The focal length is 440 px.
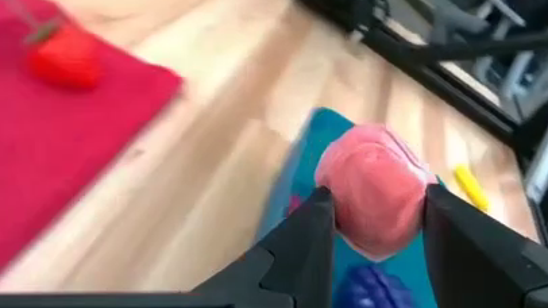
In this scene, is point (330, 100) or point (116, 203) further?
point (330, 100)

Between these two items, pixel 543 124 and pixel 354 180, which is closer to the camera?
pixel 354 180

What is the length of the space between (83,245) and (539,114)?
24.93 inches

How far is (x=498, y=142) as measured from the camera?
651 mm

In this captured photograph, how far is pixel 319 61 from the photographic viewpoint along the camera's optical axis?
1.719 feet

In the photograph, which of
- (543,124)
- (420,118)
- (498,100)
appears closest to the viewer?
(420,118)

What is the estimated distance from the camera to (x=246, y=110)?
15.44 inches

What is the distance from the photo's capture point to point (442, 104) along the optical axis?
64.0 centimetres

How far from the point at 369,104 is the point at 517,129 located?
0.30 metres

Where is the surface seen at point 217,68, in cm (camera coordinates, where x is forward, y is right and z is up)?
(41.3, -5.0, 8.0)

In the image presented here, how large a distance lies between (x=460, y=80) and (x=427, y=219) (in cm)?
67.1

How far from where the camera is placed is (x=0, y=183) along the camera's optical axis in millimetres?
247

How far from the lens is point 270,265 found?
6.8 cm

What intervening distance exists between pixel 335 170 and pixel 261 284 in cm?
6.6

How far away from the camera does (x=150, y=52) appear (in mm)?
379

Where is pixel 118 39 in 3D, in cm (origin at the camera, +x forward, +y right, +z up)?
(36.9, -12.4, 9.3)

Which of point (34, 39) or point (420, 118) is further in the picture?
point (420, 118)

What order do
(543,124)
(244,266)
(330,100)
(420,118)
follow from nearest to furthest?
(244,266) < (330,100) < (420,118) < (543,124)

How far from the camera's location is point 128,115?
0.32 m

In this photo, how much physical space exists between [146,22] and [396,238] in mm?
356

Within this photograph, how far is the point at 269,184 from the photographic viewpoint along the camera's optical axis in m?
0.35

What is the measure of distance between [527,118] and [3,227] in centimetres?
66.8

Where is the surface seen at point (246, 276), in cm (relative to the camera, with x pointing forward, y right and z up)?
(6.5, -0.4, -1.8)
